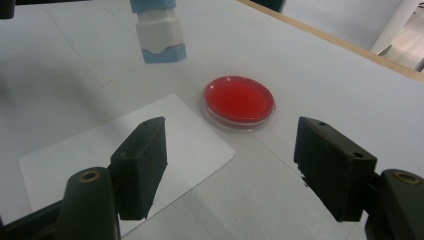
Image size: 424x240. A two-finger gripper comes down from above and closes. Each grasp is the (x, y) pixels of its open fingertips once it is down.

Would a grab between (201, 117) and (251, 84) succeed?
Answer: Yes

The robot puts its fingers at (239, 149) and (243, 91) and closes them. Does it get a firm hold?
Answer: No

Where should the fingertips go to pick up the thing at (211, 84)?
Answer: [[198, 96], [278, 114]]

